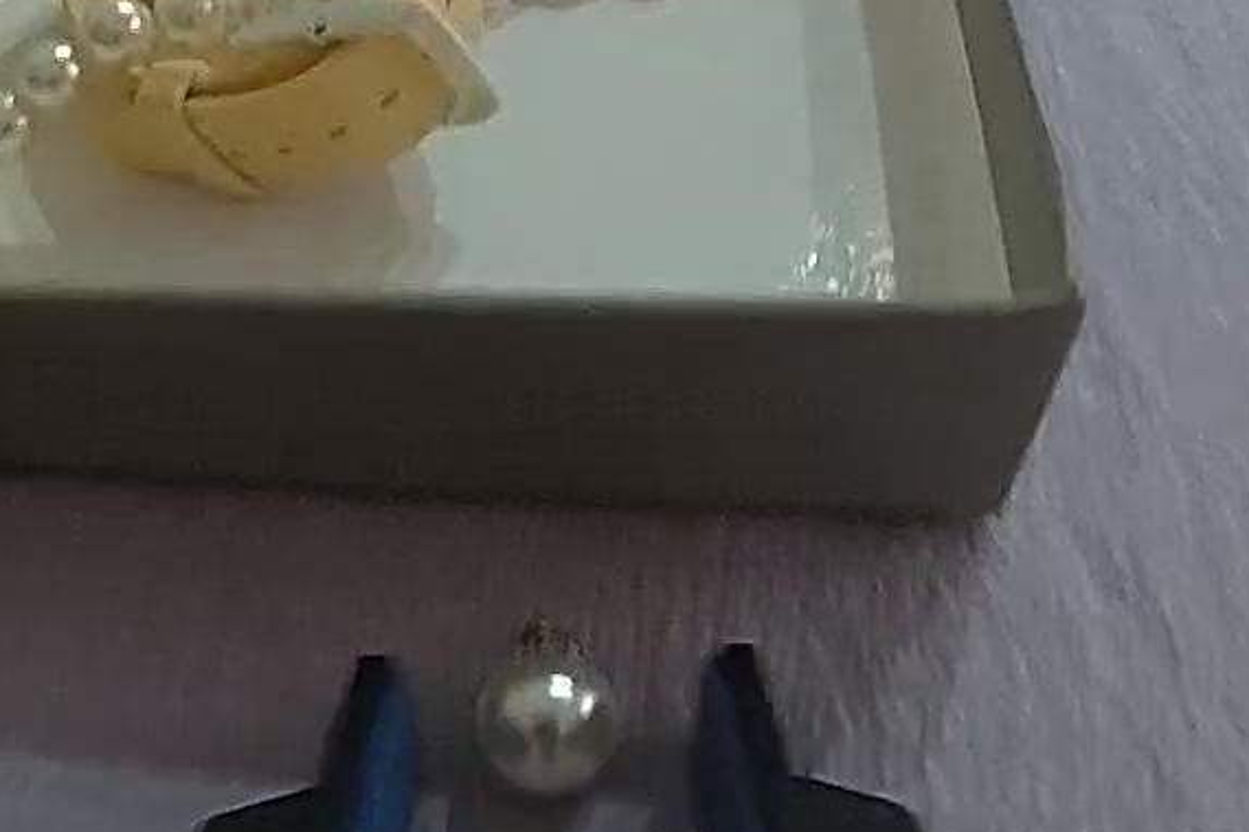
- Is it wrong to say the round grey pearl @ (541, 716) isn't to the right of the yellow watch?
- yes
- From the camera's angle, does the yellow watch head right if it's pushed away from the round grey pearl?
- no
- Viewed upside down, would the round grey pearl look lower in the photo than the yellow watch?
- no
